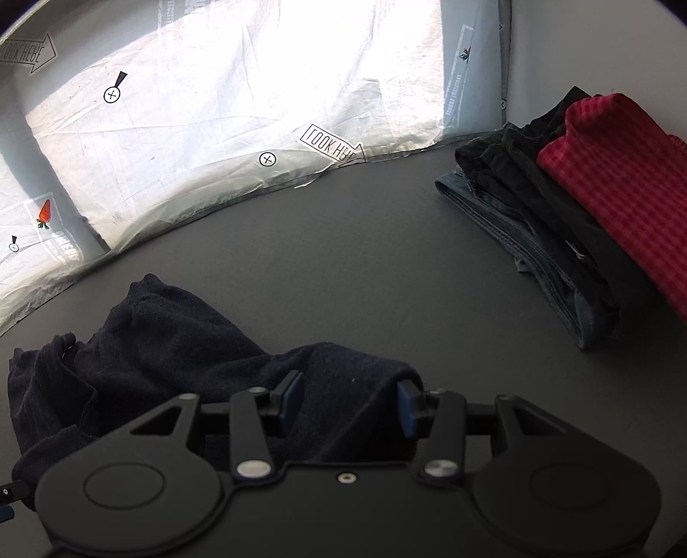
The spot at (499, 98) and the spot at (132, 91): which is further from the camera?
the spot at (499, 98)
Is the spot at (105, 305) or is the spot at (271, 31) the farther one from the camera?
the spot at (105, 305)
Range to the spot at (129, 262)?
50 cm
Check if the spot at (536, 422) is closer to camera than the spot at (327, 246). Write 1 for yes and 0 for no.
1
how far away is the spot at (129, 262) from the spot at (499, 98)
81 cm
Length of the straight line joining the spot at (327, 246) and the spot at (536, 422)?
39 cm
